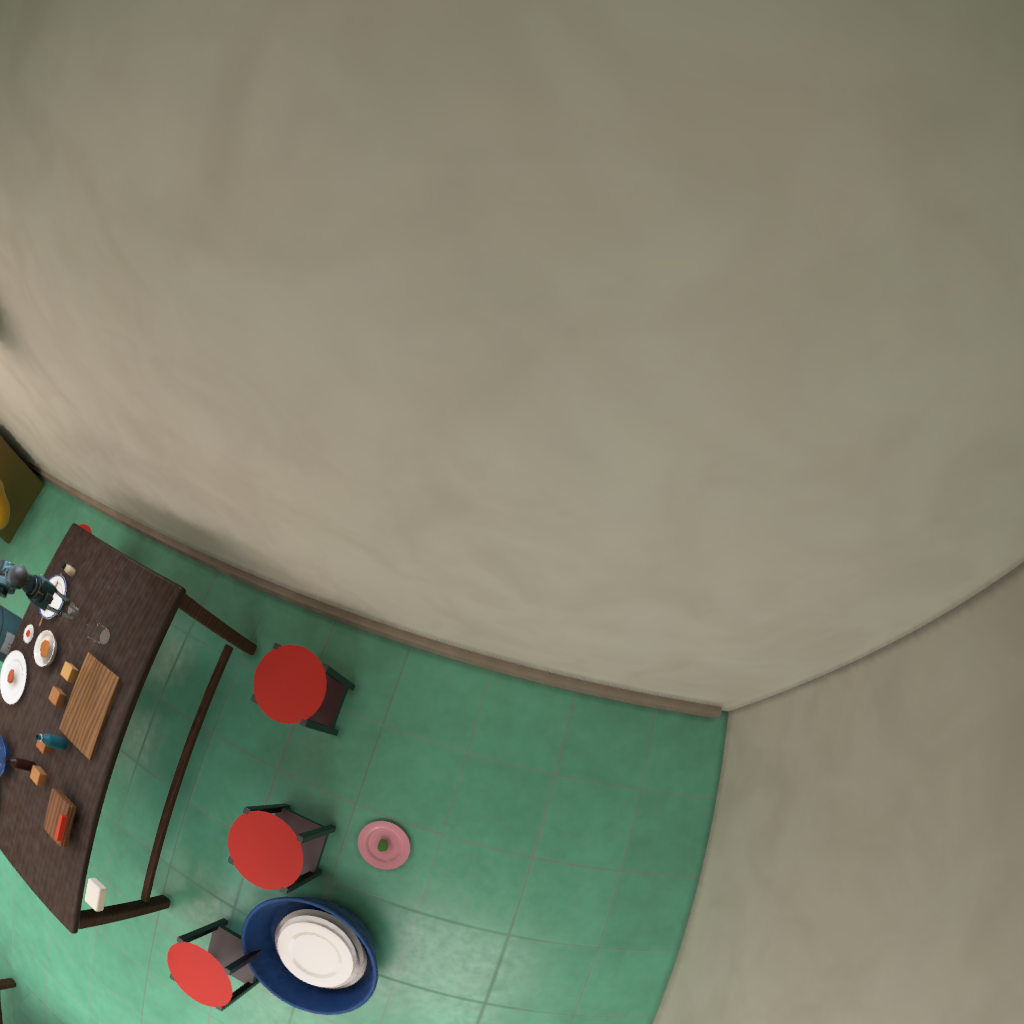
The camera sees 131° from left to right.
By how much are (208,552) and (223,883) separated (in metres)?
1.934

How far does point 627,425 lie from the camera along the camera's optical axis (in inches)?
28.36

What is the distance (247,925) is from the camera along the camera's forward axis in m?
1.153

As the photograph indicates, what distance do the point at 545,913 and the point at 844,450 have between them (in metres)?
2.260

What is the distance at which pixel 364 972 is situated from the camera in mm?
1243

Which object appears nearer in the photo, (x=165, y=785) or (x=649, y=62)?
(x=649, y=62)

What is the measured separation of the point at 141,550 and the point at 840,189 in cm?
368.3

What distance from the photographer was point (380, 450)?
96.2 cm

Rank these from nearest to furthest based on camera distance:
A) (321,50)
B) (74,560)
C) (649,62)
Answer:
(649,62) < (321,50) < (74,560)

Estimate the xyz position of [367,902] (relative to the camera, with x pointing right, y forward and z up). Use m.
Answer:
(-0.695, 1.485, -1.879)

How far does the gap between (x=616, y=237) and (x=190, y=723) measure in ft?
9.256

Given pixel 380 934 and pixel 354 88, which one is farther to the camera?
pixel 380 934

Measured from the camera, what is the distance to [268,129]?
0.392 m

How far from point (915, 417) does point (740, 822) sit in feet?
6.442

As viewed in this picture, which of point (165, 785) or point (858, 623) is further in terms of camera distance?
point (165, 785)

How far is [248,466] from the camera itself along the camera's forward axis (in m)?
1.204

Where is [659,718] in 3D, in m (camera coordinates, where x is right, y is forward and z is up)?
(0.781, 2.102, -1.093)

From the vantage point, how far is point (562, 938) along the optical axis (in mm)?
1441

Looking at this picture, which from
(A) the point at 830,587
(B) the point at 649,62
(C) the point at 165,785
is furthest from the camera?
(C) the point at 165,785

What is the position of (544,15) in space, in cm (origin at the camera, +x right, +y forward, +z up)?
(3.3, 25.0, 51.0)

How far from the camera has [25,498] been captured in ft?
7.714

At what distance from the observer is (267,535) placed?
1653 mm

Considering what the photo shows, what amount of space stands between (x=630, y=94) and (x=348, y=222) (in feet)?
1.363
